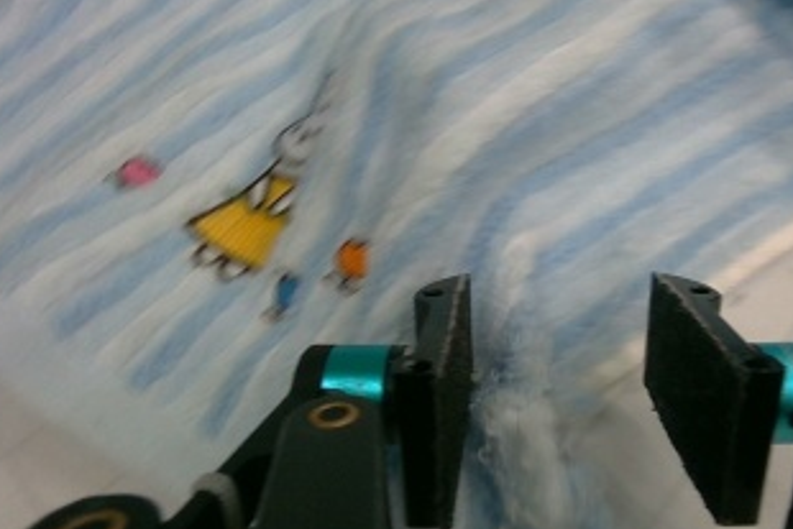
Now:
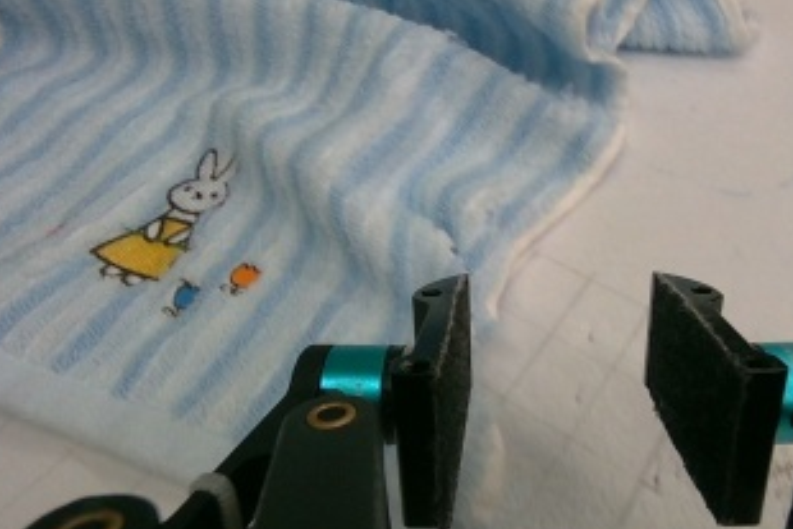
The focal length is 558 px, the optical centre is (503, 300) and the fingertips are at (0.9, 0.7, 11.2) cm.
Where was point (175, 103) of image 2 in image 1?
[305, 25]
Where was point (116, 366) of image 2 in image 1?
[204, 389]
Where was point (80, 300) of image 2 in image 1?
[170, 295]
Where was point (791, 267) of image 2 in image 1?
out of view
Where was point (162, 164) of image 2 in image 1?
[277, 106]
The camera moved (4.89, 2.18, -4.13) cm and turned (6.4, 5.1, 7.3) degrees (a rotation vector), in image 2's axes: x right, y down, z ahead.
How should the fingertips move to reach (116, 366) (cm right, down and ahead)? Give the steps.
Same point in image 1: (204, 389)
Lens distortion: small
With the camera's turn undone = (204, 389) rotated by (-6.4, -5.1, -7.3) degrees = (146, 505)
Parallax in y = 505 - 366 = 139 px
Pixels from centre = 505 - 300 = 205 px
Depth = (focal length · move down - pixels from centre · move ahead) / parallax = (558 · 2.18 - 205 · (-4.13)) / 139 = (1216.44 - (-846.65)) / 139 = 2063.09 / 139 = 14.8 cm
Right of the camera = (x - centre x) · depth / focal length = (116 - 503) · 14.8 / 558 = -10.3 cm
Down from the camera = (y - centre y) · depth / focal length = (366 - 300) · 14.8 / 558 = 1.8 cm
Offset = (right, down, depth) - fingertips = (-10.3, 1.8, 14.8) - (0.9, 0.7, 11.2) = (-11.2, 1.1, 3.6) cm
Is that point where the fingertips would close? no
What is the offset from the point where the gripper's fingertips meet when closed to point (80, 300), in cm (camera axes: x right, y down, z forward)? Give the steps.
Same point in image 1: (170, 295)
Lens distortion: small
With the camera's turn undone = (170, 295) rotated by (-6.4, -5.1, -7.3) degrees = (101, 408)
Parallax in y = 408 - 300 = 108 px
Pixels from centre = 408 - 300 = 108 px
Depth = (focal length · move down - pixels from centre · move ahead) / parallax = (558 · 2.18 - 108 · (-4.13)) / 108 = (1216.44 - (-446.04)) / 108 = 1662.48 / 108 = 15.4 cm
Right of the camera = (x - centre x) · depth / focal length = (80 - 503) · 15.4 / 558 = -11.7 cm
Down from the camera = (y - centre y) · depth / focal length = (300 - 300) · 15.4 / 558 = 0.0 cm
Offset = (right, down, depth) - fingertips = (-11.7, 0.0, 15.4) - (0.9, 0.7, 11.2) = (-12.6, -0.7, 4.2) cm
Is that point where the fingertips would close? no
